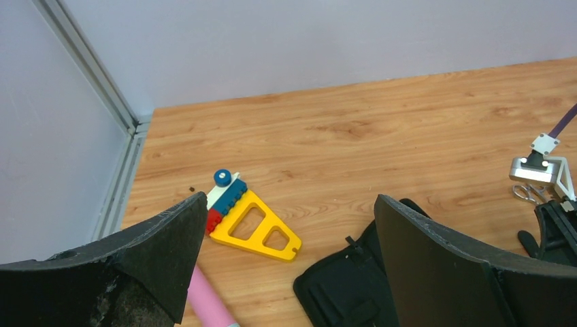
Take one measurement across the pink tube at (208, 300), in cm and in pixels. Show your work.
Physical span ≈ 3.2 cm
Opposite edges: (194, 310), (217, 295)
Span in the image = √((217 - 194)² + (310 - 295)²) = 27 px
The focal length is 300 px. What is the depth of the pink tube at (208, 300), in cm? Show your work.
Depth = focal length × physical span / span in the image = 300 × 3.2 / 27 = 35.6 cm
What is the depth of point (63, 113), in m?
0.492
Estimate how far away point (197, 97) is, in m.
0.667
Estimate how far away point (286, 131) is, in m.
0.599
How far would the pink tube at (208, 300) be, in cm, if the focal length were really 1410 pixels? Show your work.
Depth = focal length × physical span / span in the image = 1410 × 3.2 / 27 = 167.1 cm
